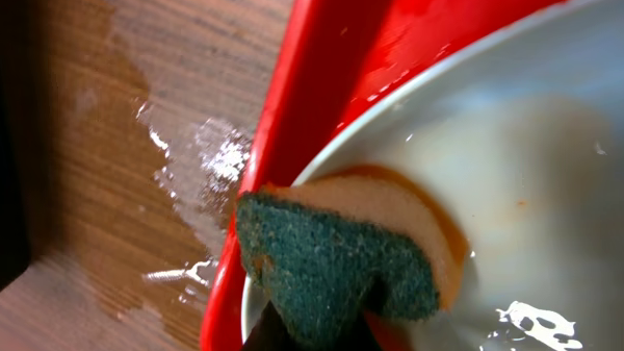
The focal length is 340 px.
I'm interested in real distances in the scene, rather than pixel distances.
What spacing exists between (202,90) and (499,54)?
0.238ft

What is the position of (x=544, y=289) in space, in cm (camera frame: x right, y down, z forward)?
(5.7, 2.8, 8.1)

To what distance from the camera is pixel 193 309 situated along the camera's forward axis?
138 mm

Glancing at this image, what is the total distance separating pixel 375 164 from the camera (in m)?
0.08

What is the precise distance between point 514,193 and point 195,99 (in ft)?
0.28

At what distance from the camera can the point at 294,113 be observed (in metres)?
0.07

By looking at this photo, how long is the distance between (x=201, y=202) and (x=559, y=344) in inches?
4.30

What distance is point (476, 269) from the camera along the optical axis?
0.09 metres

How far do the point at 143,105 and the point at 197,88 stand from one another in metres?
0.02

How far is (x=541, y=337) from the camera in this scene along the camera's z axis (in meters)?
0.09

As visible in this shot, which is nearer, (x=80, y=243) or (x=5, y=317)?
(x=80, y=243)

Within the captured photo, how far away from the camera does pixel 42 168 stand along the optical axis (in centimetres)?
13.2

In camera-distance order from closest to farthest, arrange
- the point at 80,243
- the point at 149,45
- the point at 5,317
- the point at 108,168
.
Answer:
the point at 149,45 < the point at 108,168 < the point at 80,243 < the point at 5,317

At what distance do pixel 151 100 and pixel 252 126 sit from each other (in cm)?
3.4

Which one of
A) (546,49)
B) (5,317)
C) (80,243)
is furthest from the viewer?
(5,317)

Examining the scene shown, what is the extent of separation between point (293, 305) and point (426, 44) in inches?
2.34

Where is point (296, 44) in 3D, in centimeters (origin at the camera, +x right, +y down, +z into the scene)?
(-0.3, -2.4, 6.2)

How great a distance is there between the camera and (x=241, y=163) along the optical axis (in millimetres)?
99

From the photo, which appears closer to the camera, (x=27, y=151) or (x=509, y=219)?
(x=509, y=219)

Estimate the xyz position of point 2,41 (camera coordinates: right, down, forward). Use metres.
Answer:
(-0.102, -0.044, 0.111)

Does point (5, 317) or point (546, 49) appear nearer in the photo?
point (546, 49)

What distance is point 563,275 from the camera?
0.258ft

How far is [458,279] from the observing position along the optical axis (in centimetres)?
8.6
